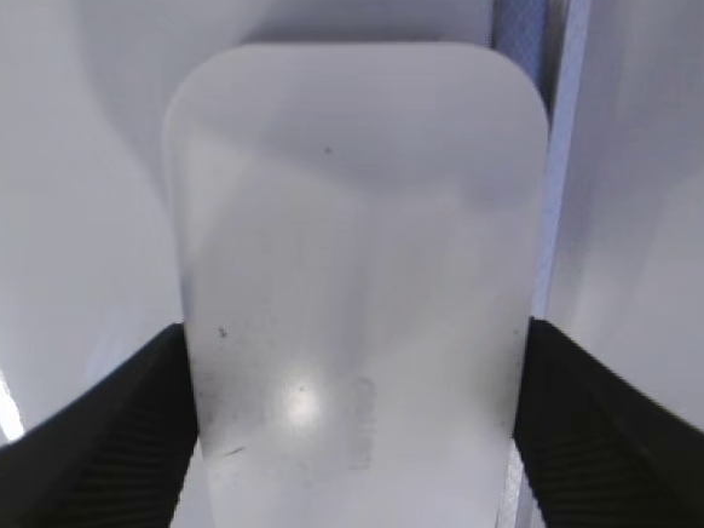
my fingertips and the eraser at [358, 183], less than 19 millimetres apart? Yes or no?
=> No.
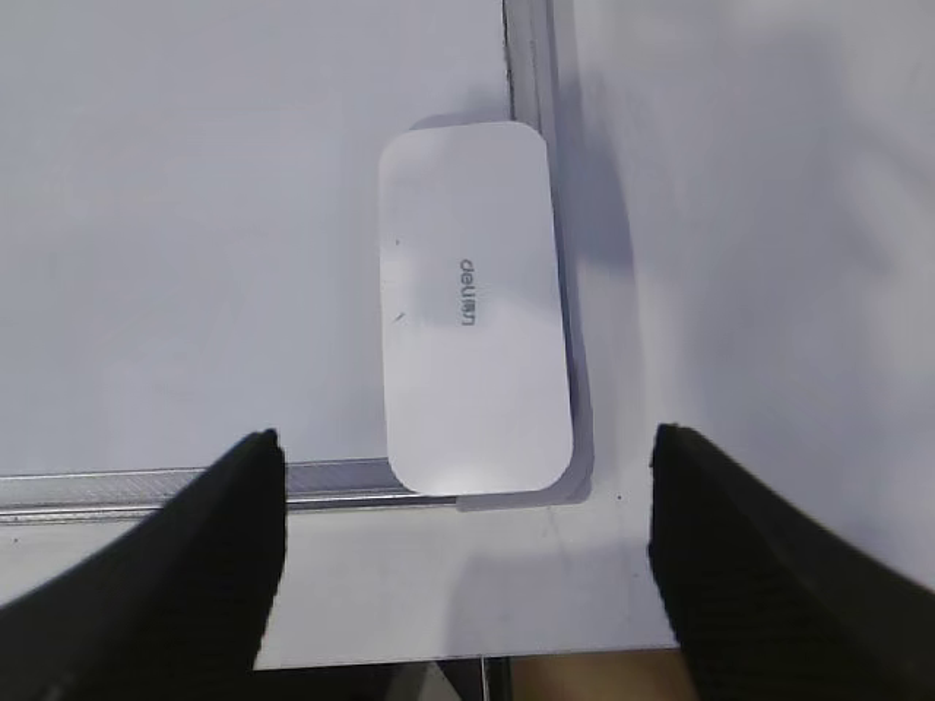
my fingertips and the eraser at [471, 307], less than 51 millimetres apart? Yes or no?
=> No.
